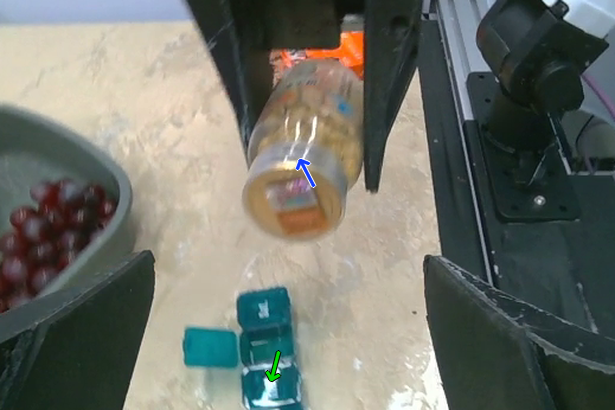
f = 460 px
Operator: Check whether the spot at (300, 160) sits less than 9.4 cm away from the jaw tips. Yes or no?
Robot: yes
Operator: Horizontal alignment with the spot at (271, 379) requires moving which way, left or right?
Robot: left
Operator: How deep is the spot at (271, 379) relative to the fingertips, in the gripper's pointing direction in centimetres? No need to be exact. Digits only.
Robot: 3
